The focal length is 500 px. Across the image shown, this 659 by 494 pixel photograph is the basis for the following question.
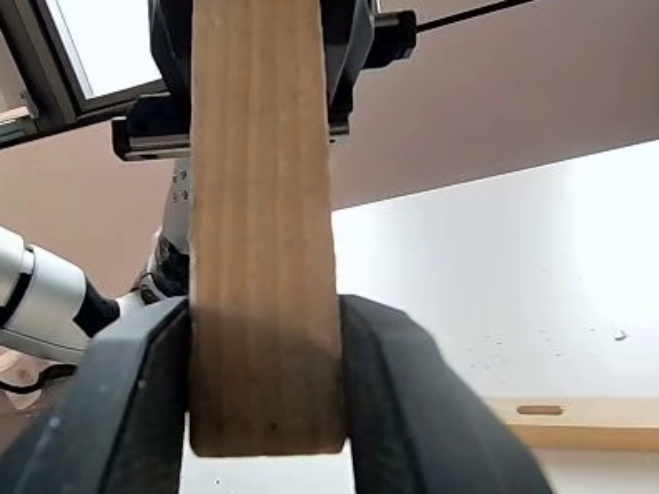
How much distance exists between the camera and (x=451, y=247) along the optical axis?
70.3cm

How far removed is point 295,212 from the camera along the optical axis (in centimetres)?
10.6

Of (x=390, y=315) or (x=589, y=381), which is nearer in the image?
(x=390, y=315)

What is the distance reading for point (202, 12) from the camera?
12.8 centimetres

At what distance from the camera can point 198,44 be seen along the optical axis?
125 mm

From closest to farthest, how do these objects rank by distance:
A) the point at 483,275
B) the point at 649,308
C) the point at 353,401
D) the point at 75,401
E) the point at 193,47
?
the point at 75,401 → the point at 353,401 → the point at 193,47 → the point at 649,308 → the point at 483,275

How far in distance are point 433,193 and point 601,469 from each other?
1.912ft

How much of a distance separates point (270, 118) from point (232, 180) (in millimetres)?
18

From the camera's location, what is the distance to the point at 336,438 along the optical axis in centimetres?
9.1

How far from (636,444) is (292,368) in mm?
371

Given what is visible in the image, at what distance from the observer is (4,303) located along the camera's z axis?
1.121 feet

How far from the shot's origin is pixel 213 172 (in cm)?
10.9

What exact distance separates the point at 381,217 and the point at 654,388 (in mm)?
494

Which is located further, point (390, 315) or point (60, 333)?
point (60, 333)

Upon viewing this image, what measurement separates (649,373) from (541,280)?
170 mm

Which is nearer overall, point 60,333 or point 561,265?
point 60,333

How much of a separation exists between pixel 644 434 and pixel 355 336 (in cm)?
37.0

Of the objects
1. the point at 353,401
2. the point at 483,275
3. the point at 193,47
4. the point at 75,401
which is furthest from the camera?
the point at 483,275

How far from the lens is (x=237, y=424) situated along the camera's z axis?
0.299 feet

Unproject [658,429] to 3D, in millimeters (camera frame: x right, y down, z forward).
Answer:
(226, 127, 366)

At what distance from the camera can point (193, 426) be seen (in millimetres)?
90

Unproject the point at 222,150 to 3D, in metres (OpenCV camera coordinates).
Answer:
(-0.024, -0.021, 0.112)

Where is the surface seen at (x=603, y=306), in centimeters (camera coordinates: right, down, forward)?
(26.6, 6.0, 52.2)
